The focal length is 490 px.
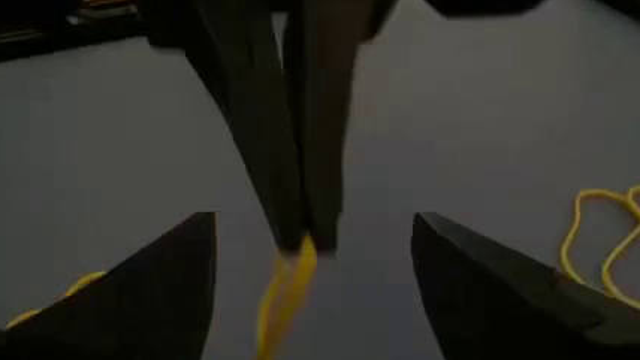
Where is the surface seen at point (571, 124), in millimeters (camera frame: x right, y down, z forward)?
(163, -36, 330)

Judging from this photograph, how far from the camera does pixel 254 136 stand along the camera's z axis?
0.10 meters

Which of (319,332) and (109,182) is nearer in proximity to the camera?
(319,332)

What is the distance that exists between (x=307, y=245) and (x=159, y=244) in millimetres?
34

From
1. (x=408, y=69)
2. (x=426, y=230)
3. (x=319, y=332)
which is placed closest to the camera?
(x=426, y=230)

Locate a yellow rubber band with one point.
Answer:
(284,303)

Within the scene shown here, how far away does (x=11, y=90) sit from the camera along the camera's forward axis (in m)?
0.39

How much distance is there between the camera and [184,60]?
0.41 metres

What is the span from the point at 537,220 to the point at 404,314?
0.313ft

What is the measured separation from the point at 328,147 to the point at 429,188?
0.646 feet

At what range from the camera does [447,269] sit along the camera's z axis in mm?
93

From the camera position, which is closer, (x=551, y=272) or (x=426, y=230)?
(x=551, y=272)

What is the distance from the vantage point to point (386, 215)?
0.916ft

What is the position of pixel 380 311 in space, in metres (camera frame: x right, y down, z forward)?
(0.028, 0.061, 0.236)

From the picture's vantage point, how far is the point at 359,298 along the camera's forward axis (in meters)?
0.24

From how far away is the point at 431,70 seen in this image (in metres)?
0.38

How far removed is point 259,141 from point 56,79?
0.38m

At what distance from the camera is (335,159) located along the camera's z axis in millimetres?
106
